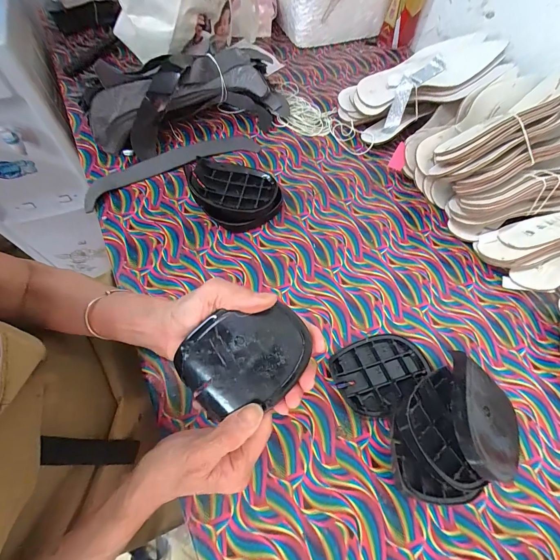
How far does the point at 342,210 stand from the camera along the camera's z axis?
0.483 metres

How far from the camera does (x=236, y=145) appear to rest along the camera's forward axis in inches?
20.98

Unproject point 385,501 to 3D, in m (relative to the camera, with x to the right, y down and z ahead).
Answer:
(0.108, 0.225, 0.307)

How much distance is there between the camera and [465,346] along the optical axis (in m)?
0.389

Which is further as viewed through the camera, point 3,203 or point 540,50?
point 3,203

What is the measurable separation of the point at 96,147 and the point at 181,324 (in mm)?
427

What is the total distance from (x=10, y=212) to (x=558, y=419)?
1.174 metres

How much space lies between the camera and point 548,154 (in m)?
0.431

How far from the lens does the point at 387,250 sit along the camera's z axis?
45.0 centimetres

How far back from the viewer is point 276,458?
0.318 metres

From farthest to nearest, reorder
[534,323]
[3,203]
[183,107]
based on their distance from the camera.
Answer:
[3,203]
[183,107]
[534,323]

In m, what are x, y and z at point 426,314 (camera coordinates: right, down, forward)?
(0.197, 0.047, 0.406)

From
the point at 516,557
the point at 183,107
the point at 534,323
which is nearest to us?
the point at 516,557

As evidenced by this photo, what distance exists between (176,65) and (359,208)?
37.6 cm

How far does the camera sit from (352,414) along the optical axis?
1.113 ft

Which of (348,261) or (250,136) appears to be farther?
(250,136)

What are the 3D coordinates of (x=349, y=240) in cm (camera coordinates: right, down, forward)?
(10.5, -6.0, 45.4)

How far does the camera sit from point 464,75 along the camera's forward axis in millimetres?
567

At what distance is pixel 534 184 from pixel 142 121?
0.608 m

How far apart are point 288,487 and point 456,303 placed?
316 mm

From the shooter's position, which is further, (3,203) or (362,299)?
(3,203)

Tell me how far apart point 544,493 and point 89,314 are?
0.517 metres

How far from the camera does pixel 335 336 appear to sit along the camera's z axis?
383mm
